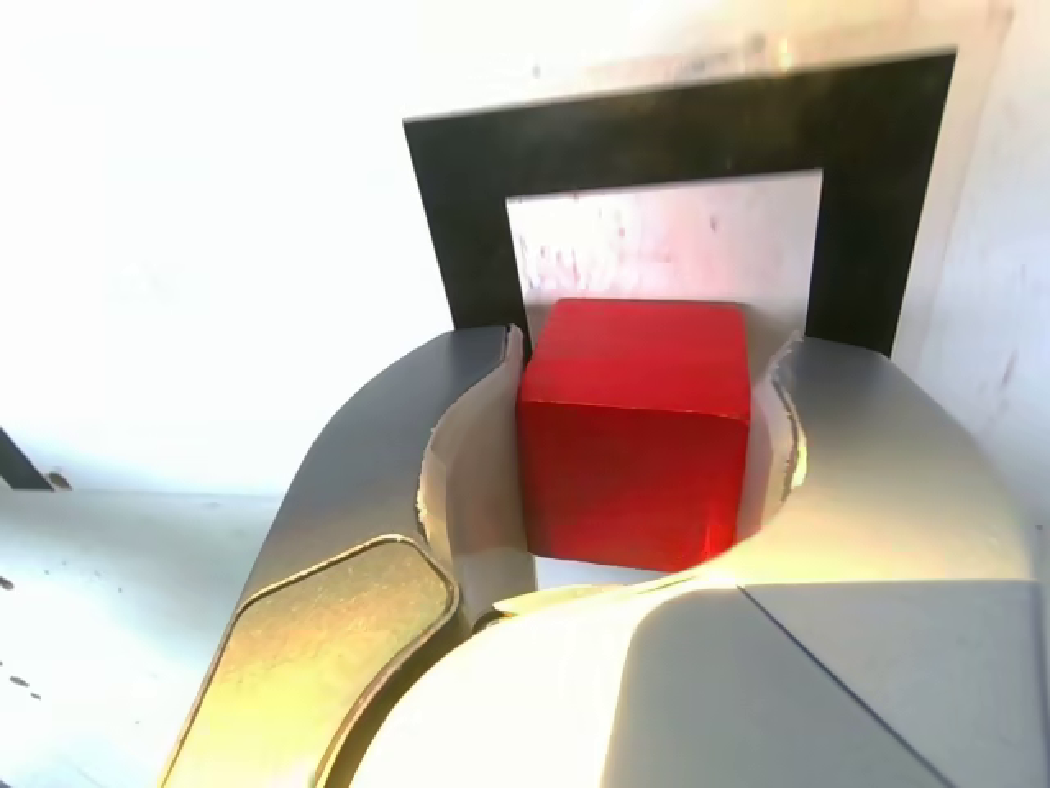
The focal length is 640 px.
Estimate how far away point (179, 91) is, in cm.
13.2
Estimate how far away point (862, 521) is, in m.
0.068
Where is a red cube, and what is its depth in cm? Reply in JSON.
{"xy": [635, 386], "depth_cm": 11.2}
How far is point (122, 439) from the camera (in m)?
0.207
